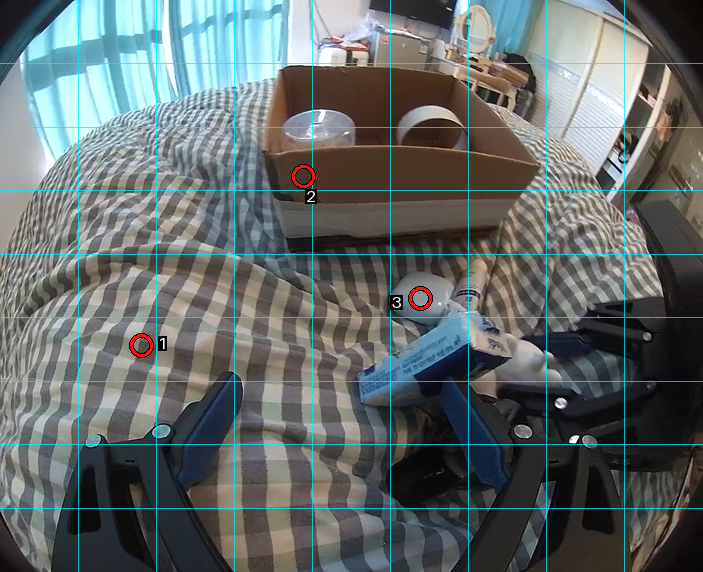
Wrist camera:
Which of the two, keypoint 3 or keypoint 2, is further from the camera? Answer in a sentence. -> Keypoint 3, it's more distant.
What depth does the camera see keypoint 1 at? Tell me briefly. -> About 97 millimeters.
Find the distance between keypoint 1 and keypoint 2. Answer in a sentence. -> I get 131 millimeters.
